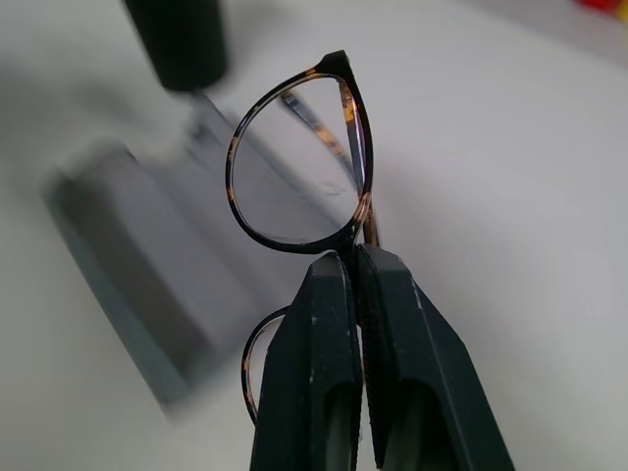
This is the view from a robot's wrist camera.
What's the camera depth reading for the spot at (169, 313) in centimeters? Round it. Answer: 21
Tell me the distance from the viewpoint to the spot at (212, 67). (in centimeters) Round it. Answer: 30
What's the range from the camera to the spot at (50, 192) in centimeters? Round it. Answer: 26
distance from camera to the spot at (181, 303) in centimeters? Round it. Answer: 21
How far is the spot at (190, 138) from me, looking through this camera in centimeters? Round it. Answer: 28
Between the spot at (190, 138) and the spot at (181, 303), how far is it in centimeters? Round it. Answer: 13
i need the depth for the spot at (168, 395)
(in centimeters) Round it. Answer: 18
